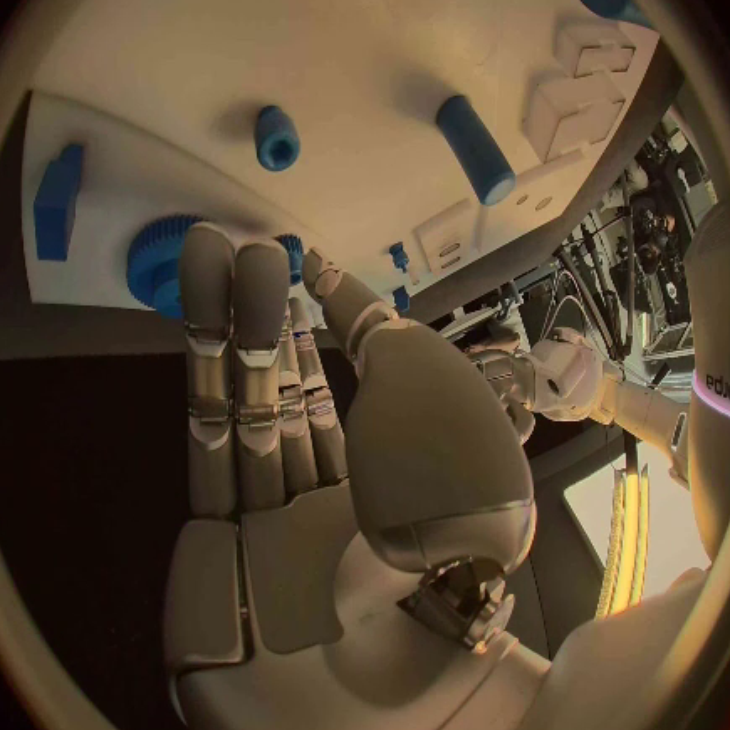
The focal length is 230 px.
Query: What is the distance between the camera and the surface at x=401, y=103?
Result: around 6.4 centimetres
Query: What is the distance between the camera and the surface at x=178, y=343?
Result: around 17.9 centimetres
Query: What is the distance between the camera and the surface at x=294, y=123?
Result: around 6.0 centimetres
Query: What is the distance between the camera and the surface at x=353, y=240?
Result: around 15.9 centimetres
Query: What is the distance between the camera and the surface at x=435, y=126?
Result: around 7.9 centimetres
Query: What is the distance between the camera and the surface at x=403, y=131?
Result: around 7.9 centimetres
